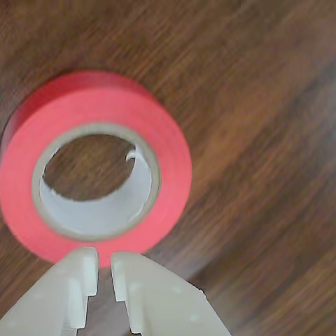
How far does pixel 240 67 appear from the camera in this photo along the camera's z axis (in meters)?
0.187

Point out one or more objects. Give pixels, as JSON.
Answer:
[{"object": "tape", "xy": [96, 169]}, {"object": "wooden table", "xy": [291, 105]}]

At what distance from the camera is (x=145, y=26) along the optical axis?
153 mm

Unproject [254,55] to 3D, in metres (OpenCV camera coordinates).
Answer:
(0.087, -0.115, 0.188)

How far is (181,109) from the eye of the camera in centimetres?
17.9

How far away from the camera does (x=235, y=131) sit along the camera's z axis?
202mm

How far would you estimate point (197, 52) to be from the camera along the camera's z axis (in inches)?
6.73

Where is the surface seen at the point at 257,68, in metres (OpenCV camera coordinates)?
(0.092, -0.103, 0.192)

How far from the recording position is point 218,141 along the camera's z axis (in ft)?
0.651

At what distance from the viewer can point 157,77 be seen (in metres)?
0.165

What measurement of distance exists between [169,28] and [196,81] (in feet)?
0.174

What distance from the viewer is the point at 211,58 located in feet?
0.578
